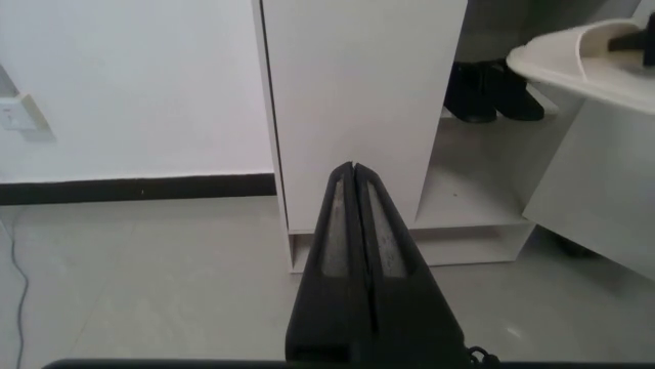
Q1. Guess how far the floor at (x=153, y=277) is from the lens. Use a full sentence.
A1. The estimated depth of the floor at (x=153, y=277) from the camera is 76.9 cm.

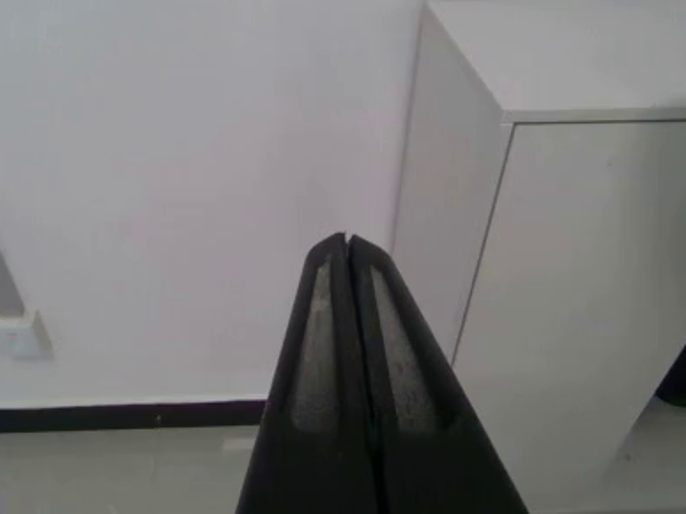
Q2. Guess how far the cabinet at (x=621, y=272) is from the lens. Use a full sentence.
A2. The estimated depth of the cabinet at (x=621, y=272) from the camera is 54.5 cm.

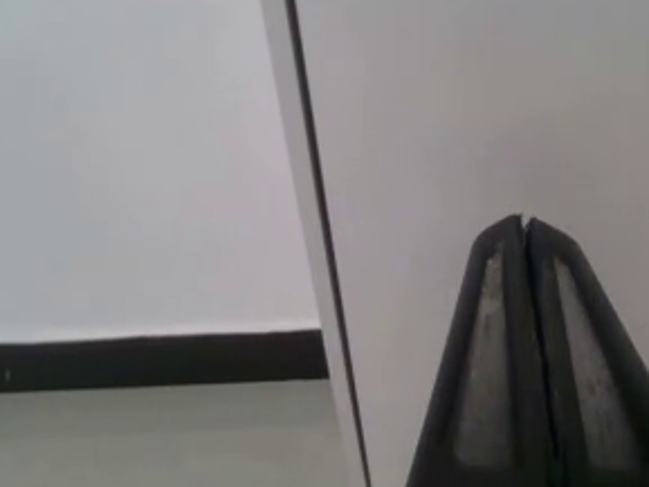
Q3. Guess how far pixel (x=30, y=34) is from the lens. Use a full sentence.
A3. The estimated depth of pixel (x=30, y=34) from the camera is 62.8 cm.

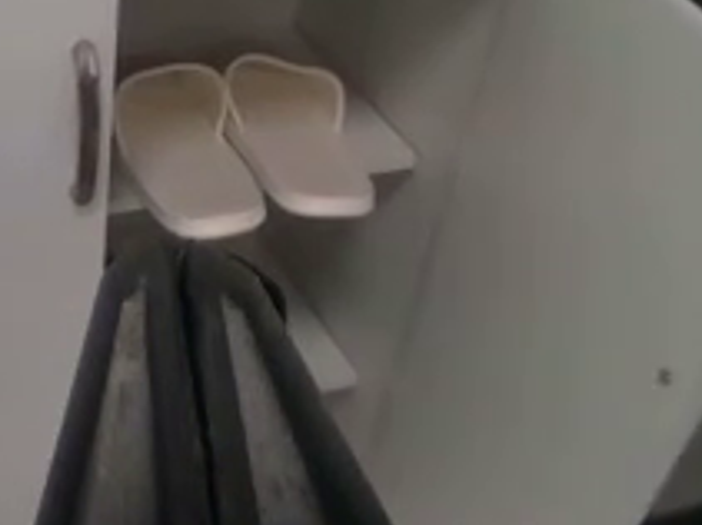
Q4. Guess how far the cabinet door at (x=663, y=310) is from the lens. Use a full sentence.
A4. The estimated depth of the cabinet door at (x=663, y=310) from the camera is 61.8 cm.

